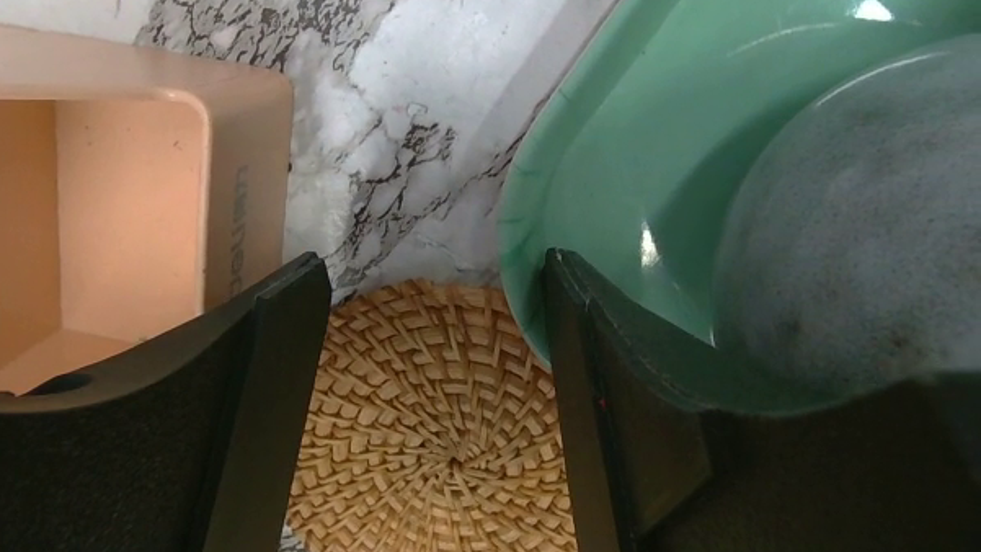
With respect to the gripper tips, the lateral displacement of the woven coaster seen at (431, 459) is 0.002 m left.
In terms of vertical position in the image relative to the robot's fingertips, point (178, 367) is further down.
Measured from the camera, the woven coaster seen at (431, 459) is 0.172 m away.
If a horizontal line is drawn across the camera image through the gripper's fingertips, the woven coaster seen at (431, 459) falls below it.
